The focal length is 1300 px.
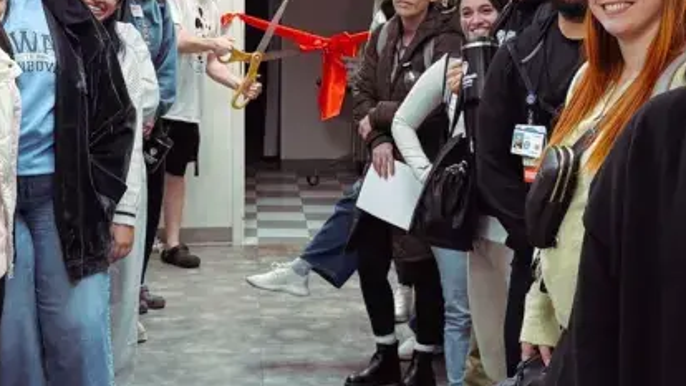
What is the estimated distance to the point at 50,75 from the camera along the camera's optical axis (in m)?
3.18

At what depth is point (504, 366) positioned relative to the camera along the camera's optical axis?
11.2 ft

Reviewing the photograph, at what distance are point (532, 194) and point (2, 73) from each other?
1286 mm

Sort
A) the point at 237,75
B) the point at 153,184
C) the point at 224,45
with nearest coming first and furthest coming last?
the point at 153,184 → the point at 224,45 → the point at 237,75

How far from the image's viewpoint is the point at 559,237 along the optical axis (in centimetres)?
246

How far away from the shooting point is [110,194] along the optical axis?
3.39m

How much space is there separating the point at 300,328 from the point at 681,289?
3798 mm

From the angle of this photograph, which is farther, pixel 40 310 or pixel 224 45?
pixel 224 45

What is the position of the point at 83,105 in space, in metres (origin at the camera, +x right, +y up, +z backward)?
(-0.65, 0.22, -3.22)

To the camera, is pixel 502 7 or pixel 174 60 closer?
pixel 502 7

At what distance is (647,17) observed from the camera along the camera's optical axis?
2.37 m

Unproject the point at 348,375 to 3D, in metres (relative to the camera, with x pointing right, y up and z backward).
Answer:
(0.02, -0.67, -4.85)

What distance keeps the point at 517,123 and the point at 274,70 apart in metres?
8.20

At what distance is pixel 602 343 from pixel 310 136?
927cm

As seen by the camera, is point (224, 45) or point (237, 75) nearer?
point (224, 45)

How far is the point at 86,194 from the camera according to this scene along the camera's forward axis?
10.6 ft

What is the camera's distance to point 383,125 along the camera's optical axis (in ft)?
14.4

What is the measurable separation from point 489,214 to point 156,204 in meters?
1.93

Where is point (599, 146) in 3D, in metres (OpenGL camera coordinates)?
(0.47, 0.09, -2.40)

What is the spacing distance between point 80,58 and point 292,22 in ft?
26.1

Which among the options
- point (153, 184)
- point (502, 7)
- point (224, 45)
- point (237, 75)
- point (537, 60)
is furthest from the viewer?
point (237, 75)

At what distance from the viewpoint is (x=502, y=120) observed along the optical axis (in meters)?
3.05

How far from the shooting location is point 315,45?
693cm
